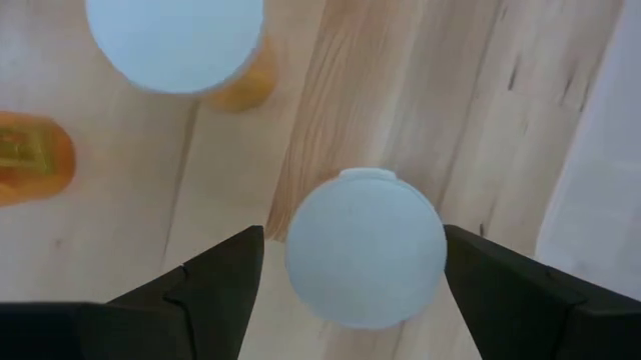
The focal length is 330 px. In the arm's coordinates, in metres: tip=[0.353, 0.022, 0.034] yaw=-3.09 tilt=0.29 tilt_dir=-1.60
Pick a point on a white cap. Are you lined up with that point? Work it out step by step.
White cap: at (368, 246)
Spot straight below the gripper: (353, 236)
Error right in the image ~ 0.002 m
Error up in the image ~ 0.002 m
Image right, in the arm's axes = (cos(yaw), sin(yaw)) = (cos(-3.09), sin(-3.09)) = (-0.999, -0.052)
Image up, in the arm's axes = (-sin(yaw), cos(yaw)) = (0.052, -0.999)
Move = error right * image right + error up * image up = 0.002 * (-0.999, -0.052) + 0.002 * (0.052, -0.999) = (-0.002, -0.002) m
Goal = tip + move = (0.353, 0.022) + (-0.002, -0.002) = (0.351, 0.020) m
Distance to move = sqrt((-0.002)**2 + (-0.002)**2) = 0.003 m
Lined up (within 0.02 m)? 0.003 < 0.02, so yes
